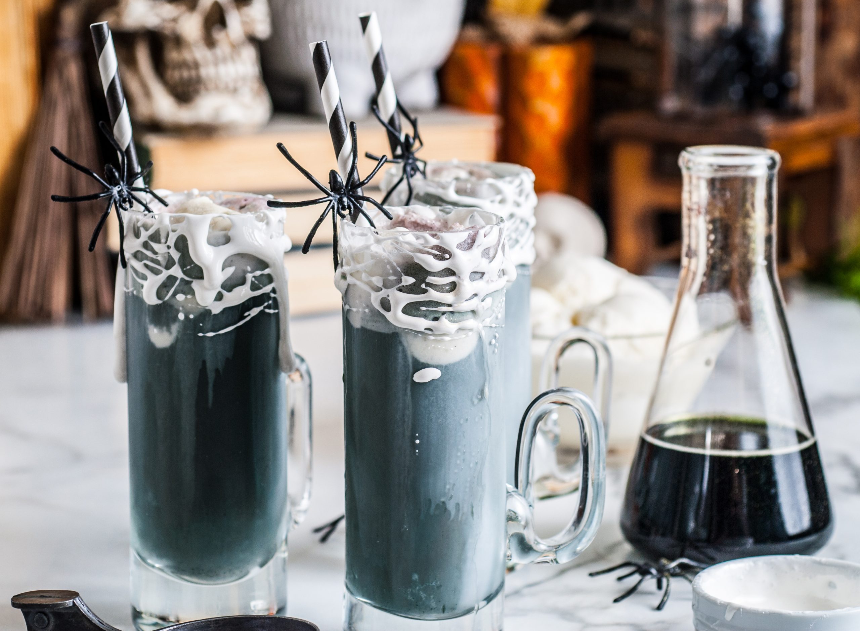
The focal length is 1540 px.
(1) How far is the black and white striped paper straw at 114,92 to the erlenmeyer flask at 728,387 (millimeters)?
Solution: about 280 millimeters
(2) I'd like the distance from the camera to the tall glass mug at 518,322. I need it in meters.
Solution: about 0.643 meters
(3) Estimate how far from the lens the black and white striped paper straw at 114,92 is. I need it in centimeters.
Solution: about 59.2 centimeters
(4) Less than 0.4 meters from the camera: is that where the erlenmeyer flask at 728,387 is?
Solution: nope
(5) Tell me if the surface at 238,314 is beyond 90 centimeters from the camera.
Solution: nope
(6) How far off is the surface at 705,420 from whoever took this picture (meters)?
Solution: about 0.649 meters
